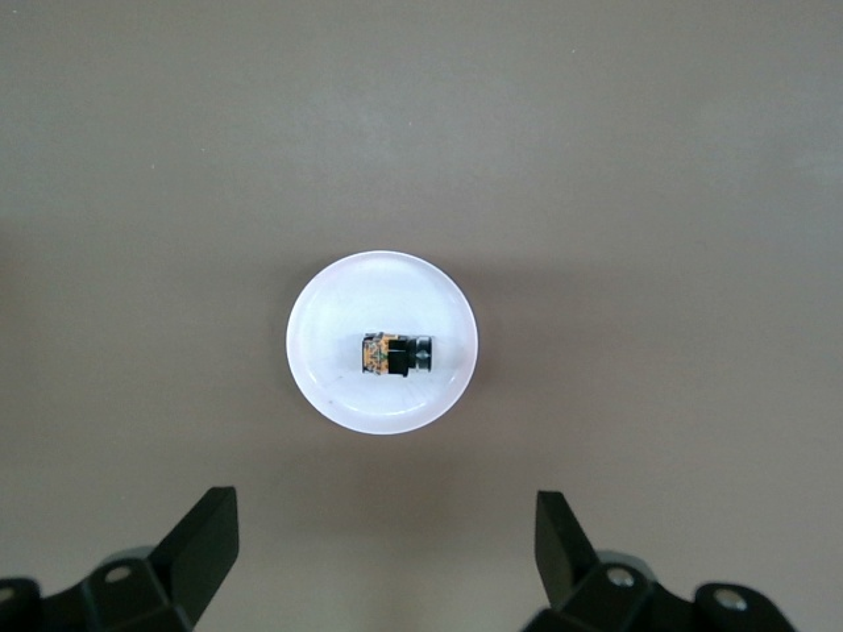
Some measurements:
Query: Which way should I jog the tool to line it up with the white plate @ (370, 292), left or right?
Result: left
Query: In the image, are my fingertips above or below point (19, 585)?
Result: above
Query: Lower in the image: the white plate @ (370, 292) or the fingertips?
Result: the fingertips
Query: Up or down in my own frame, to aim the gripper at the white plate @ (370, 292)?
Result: up
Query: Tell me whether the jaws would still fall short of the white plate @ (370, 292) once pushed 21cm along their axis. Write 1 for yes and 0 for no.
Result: 1
